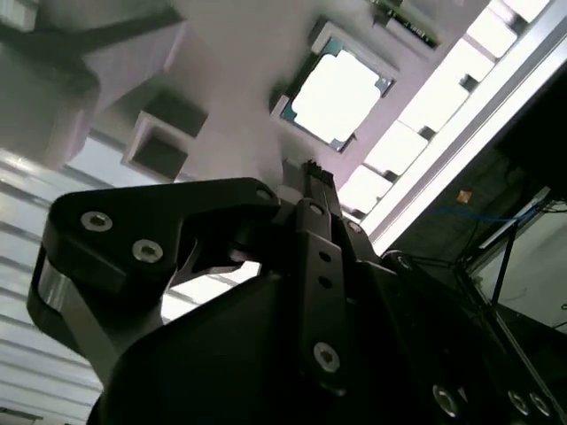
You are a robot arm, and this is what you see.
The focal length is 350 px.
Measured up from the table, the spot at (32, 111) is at 138 millimeters.
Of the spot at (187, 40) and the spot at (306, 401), the spot at (187, 40) is lower.
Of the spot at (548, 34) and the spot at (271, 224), the spot at (271, 224) is higher.
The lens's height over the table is 228 millimeters.
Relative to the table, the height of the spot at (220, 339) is 187 millimeters.
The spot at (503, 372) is 184 millimeters above the table.
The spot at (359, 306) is 166 millimeters above the table.
